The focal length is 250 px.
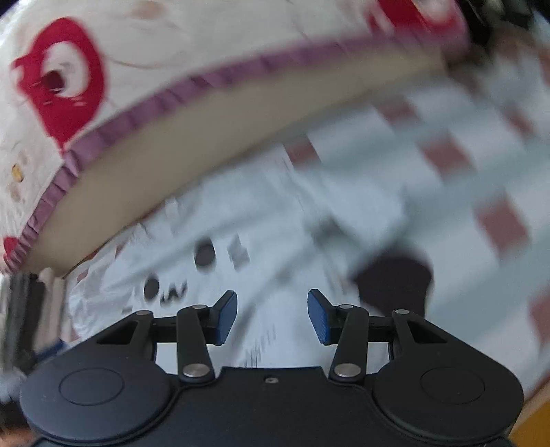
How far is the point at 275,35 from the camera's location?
25.8cm

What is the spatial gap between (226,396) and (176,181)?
0.47 metres

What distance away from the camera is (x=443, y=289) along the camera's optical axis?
21.8 centimetres

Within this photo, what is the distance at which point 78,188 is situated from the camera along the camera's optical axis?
0.41 meters

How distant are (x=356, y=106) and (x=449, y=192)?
0.750 feet

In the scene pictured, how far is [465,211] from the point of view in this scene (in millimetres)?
242

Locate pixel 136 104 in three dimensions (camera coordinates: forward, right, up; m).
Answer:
(0.301, -0.191, 0.195)

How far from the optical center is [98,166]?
38.4 centimetres

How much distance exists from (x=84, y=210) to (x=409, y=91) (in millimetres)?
692

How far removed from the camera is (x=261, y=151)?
0.44m

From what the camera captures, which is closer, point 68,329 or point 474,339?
point 474,339

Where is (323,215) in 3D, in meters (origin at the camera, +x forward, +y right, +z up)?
(0.323, 0.066, 0.031)

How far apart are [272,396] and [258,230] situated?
311mm

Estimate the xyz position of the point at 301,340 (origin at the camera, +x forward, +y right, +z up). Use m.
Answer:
(0.254, 0.032, -0.102)

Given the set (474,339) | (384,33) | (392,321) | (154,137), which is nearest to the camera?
(392,321)

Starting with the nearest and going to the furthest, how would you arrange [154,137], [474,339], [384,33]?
[474,339] < [384,33] < [154,137]

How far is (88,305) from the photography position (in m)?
0.41

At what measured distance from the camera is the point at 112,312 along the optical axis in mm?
404

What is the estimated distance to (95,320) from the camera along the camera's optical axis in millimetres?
389

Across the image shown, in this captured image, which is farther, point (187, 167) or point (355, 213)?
point (187, 167)

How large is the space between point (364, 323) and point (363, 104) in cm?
42.7

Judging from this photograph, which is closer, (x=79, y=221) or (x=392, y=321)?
(x=392, y=321)

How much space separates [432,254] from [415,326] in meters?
0.20
